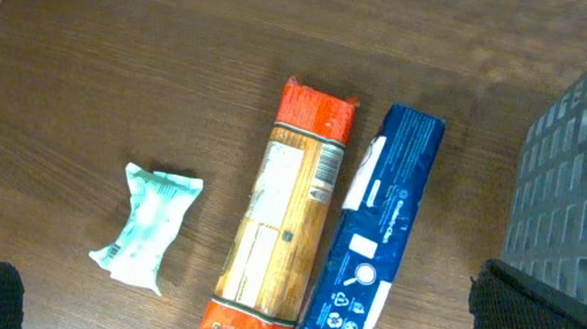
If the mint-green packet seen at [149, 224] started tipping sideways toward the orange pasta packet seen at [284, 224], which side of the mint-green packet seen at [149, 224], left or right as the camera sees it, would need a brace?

right

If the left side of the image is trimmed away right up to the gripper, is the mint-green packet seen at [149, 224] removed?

yes

